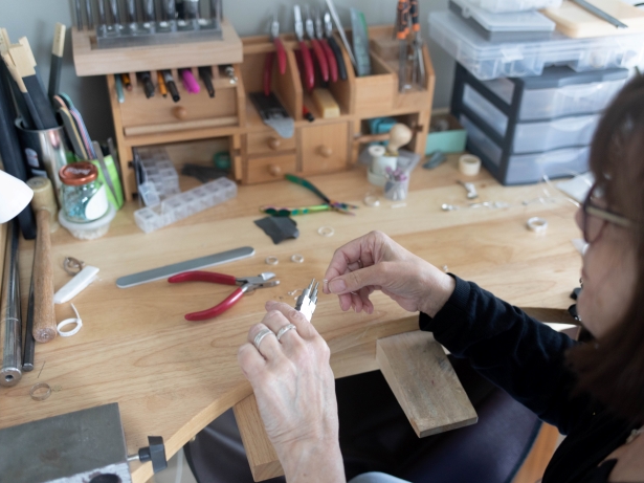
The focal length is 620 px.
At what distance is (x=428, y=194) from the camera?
129cm

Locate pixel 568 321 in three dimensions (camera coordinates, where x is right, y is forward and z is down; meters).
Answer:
(0.40, 1.00, 0.13)

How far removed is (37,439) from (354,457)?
22.7 inches

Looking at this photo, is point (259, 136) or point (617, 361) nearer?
point (617, 361)

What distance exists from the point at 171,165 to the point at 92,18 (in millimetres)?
313

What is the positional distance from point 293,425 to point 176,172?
0.71m

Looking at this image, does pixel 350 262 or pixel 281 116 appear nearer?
pixel 350 262

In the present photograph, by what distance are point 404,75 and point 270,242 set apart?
494 mm

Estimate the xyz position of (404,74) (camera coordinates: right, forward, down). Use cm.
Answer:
(18, 133, -36)

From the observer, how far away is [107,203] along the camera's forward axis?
3.72 feet

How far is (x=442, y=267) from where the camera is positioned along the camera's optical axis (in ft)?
3.51

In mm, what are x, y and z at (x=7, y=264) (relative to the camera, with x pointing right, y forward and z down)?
(-514, 1008, 38)

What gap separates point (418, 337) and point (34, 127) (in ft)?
2.47

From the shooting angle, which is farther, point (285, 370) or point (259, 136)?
point (259, 136)

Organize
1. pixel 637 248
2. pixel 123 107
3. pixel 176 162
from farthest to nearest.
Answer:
pixel 176 162 → pixel 123 107 → pixel 637 248

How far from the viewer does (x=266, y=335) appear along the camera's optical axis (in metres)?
0.75

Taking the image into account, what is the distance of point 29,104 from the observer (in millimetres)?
1041

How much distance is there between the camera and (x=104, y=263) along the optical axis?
1055 mm

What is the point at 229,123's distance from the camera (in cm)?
123

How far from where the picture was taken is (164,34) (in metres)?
1.14

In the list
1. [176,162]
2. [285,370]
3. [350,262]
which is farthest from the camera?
[176,162]

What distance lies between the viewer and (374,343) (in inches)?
38.2

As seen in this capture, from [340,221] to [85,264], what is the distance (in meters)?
0.47
